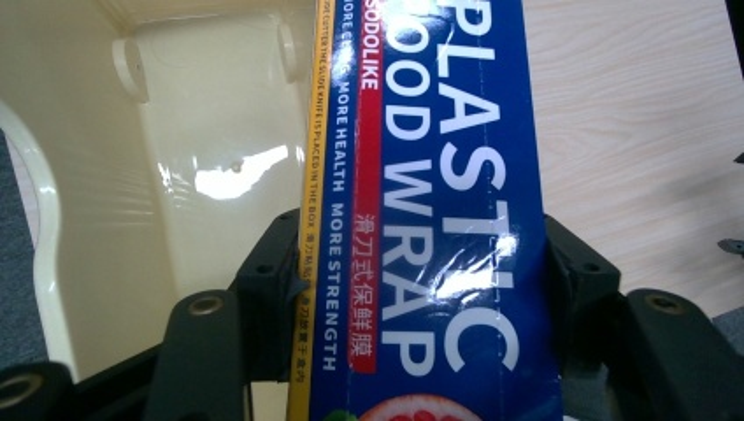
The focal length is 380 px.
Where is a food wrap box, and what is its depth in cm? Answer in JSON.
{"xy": [422, 328], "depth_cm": 7.8}
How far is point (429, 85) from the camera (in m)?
0.095
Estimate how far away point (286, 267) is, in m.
0.078
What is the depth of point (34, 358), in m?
0.906
